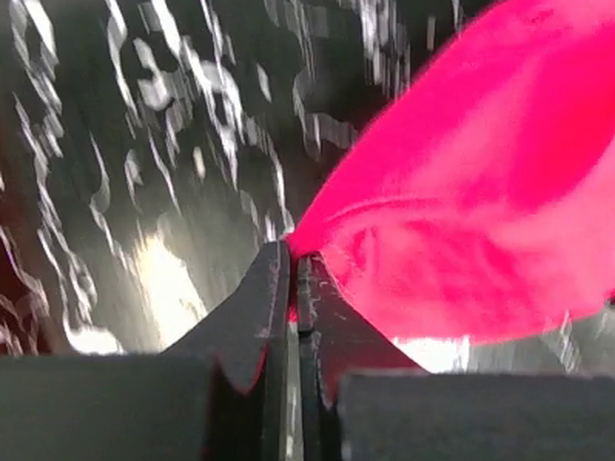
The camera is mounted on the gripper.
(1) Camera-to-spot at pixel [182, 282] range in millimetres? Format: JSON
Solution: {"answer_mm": 354}
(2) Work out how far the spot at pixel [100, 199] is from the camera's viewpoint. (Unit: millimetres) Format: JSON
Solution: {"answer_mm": 347}
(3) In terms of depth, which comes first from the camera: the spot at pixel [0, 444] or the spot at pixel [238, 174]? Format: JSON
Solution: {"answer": "spot at pixel [0, 444]"}
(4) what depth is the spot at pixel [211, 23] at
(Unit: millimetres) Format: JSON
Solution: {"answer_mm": 340}
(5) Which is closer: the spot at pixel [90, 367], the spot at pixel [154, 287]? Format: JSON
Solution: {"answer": "spot at pixel [90, 367]"}
